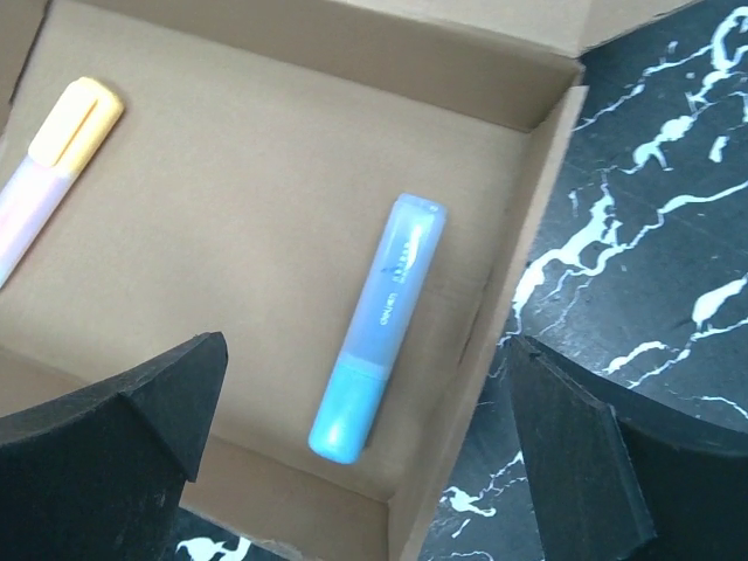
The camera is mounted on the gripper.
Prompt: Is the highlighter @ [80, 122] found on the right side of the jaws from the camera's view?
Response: no

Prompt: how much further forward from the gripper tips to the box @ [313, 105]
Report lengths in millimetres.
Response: about 131 mm

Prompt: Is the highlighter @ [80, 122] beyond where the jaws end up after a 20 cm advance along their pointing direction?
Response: no

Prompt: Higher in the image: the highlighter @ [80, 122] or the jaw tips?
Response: the highlighter @ [80, 122]

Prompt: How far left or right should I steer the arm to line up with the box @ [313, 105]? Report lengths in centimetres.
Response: left: 2.5 cm

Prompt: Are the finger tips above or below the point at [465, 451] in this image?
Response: above

